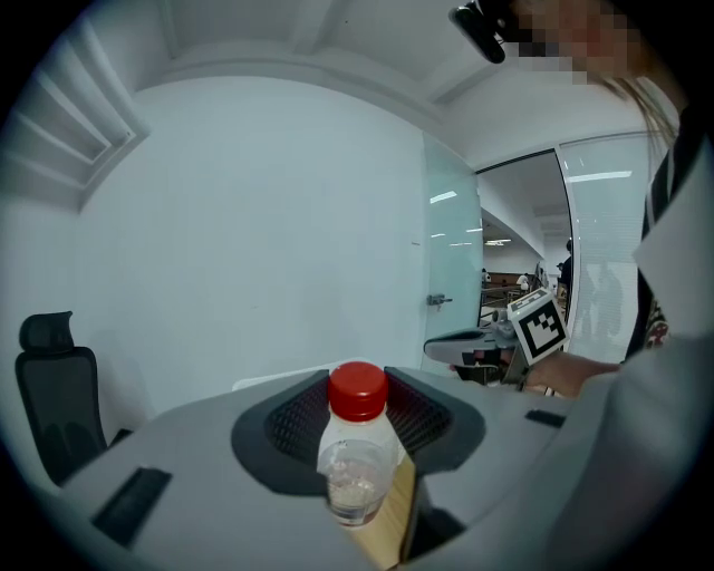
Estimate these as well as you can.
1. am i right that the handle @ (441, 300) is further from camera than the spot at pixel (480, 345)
Yep.
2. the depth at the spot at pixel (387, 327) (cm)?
115.3
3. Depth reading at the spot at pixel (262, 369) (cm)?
79.3
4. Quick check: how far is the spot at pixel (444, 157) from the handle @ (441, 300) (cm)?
134.4
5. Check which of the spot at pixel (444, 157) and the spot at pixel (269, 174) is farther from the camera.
spot at pixel (444, 157)
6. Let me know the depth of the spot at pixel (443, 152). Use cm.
126.1
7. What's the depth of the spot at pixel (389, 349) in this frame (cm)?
118.3
